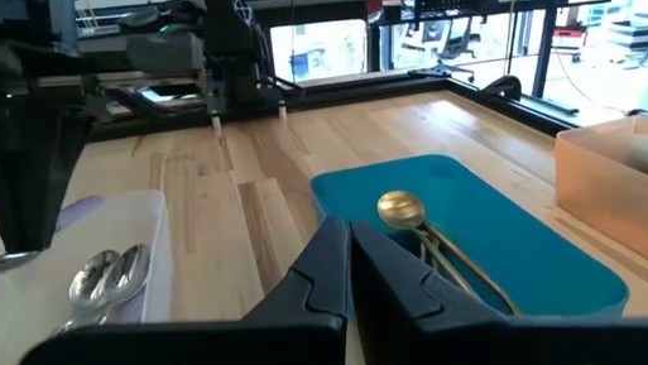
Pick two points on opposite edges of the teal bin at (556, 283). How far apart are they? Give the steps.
Physical span: about 19.5 cm
Edge pixels: (345, 170), (626, 300)
Span in pixels = sqrt((626 - 345)^2 + (300 - 170)^2) = 310 px
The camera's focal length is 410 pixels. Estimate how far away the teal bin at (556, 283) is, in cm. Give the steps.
Depth = focal length * physical span / span in pixels = 410 * 19.5 / 310 = 25.8 cm
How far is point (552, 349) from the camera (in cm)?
3.5
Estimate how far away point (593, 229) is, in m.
0.355
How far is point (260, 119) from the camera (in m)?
0.663
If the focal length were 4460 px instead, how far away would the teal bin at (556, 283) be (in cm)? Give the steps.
Depth = focal length * physical span / span in pixels = 4460 * 19.5 / 310 = 280.5 cm
